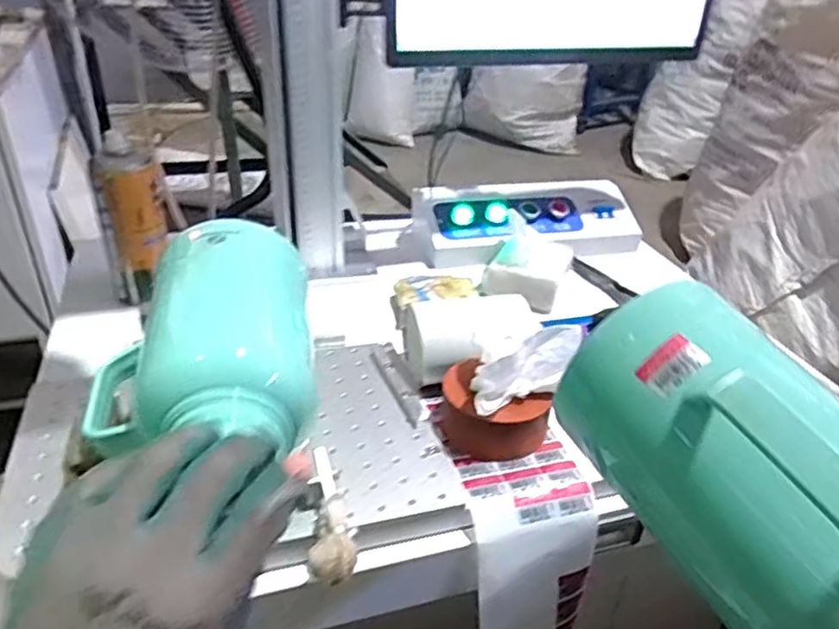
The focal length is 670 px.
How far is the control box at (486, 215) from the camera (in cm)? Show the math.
Edges: (412, 230), (632, 211)
Real size ≈ 30.8 cm
Apparent size = √((632 - 412)² + (230 - 211)²) = 221 px
Depth = focal length · real size / apparent size = 670 · 30.8 / 221 = 93.4 cm
